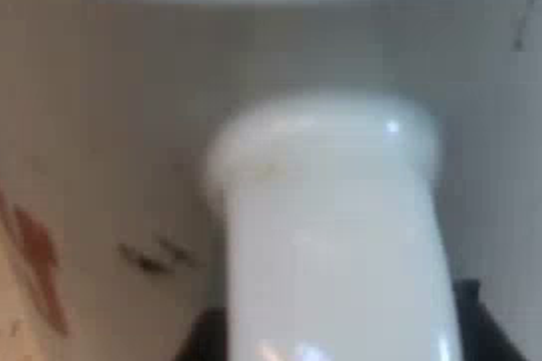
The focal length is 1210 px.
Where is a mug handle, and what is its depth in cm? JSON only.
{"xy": [345, 356], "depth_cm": 8.6}
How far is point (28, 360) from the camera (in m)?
0.289
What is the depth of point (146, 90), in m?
0.105
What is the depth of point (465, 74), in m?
0.108
